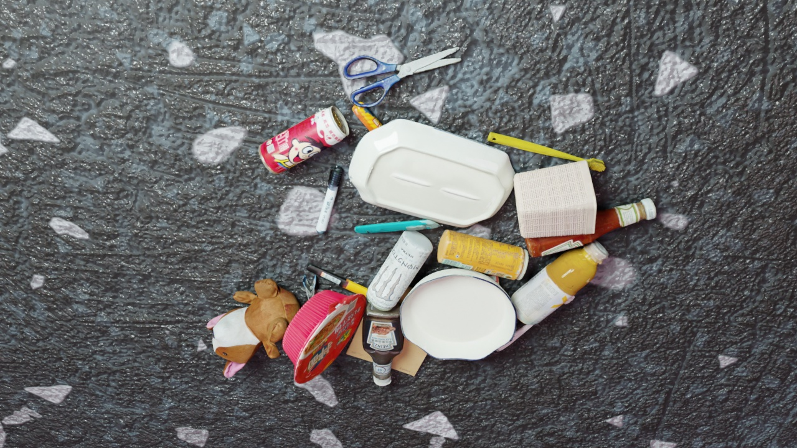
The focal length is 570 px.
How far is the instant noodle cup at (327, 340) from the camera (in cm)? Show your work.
Edges: (361, 295), (294, 381)
Physical size across the line of sight ≈ 19.6 cm
Size in the image = √((361 − 294)² + (381 − 295)²) = 109 px
Distance from the camera = focal length × physical size ÷ size in the image = 570 × 19.6 ÷ 109 = 102.5 cm
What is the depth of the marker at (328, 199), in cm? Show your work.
Edges: (338, 166), (319, 233)
Physical size across the line of sight ≈ 11.6 cm
Size in the image = √((338 − 319)² + (233 − 166)²) = 70 px
Distance from the camera = focal length × physical size ÷ size in the image = 570 × 11.6 ÷ 70 = 94.5 cm
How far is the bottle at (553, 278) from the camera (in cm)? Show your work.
Edges: (517, 317), (603, 246)
Physical size across the line of sight ≈ 19.3 cm
Size in the image = √((603 − 517)² + (317 − 246)²) = 112 px
Distance from the camera = focal length × physical size ÷ size in the image = 570 × 19.3 ÷ 112 = 98.2 cm
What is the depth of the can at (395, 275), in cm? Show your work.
Edges: (421, 233), (373, 307)
Physical size across the line of sight ≈ 15.3 cm
Size in the image = √((421 − 373)² + (307 − 233)²) = 88 px
Distance from the camera = focal length × physical size ÷ size in the image = 570 × 15.3 ÷ 88 = 99.1 cm
